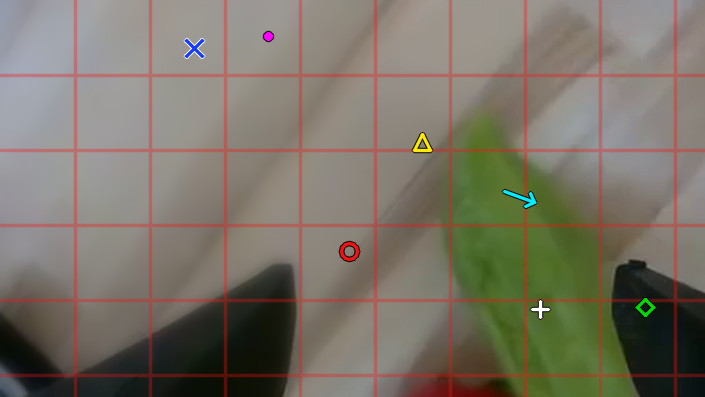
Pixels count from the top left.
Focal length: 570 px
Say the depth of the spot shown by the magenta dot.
10.2 inches
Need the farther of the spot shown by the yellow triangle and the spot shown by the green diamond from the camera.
the spot shown by the yellow triangle
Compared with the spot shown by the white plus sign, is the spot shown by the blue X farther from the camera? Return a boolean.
true
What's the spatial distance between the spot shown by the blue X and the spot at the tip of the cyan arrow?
6.7 inches
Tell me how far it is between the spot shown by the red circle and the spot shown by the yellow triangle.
2.3 inches
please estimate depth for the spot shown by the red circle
10.0 inches
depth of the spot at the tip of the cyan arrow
7.7 inches
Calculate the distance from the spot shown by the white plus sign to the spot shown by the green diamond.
4.0 inches
